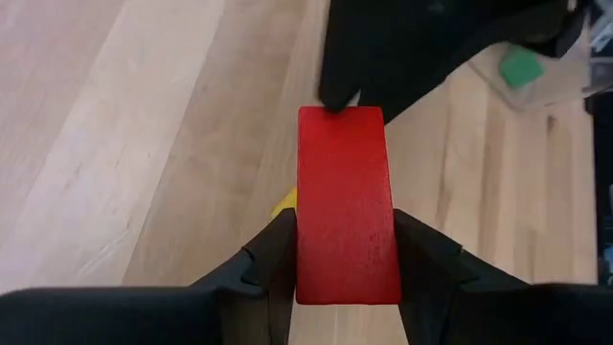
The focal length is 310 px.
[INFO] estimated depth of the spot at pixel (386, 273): 9cm.
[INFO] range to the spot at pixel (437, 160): 24cm.
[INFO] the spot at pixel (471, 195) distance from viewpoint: 26cm.
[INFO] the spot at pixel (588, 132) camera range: 36cm.
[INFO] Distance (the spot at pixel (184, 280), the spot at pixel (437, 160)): 20cm.
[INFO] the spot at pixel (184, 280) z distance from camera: 15cm.
